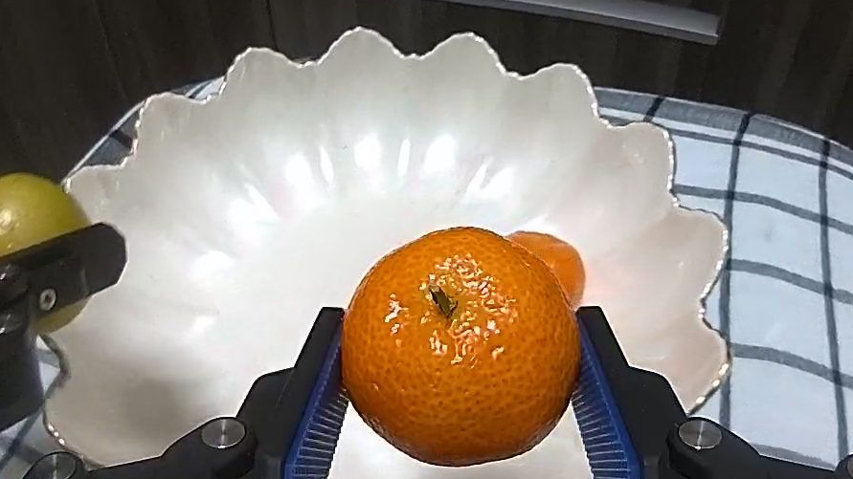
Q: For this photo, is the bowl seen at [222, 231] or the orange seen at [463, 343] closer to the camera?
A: the orange
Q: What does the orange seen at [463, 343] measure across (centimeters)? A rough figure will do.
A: Around 4 cm across.
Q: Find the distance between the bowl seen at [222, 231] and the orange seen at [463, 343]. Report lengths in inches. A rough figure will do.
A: roughly 9 in
